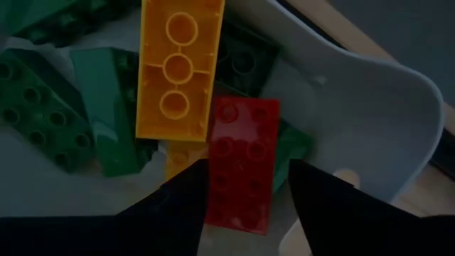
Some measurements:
width of the red eight-stud brick at x=241, y=129 in scene	3.0 cm.
range to the long orange brick at x=177, y=65	9.8 cm.
the red eight-stud brick at x=241, y=129 size along longest axis	6.2 cm.
